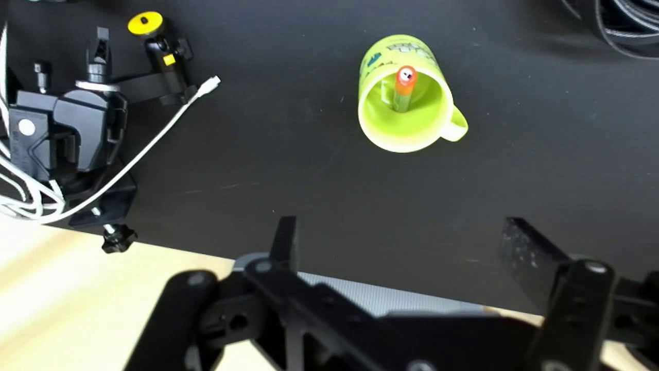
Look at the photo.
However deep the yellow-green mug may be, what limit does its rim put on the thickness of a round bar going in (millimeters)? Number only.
80

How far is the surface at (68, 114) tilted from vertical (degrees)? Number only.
64

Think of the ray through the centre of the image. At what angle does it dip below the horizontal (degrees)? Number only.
52

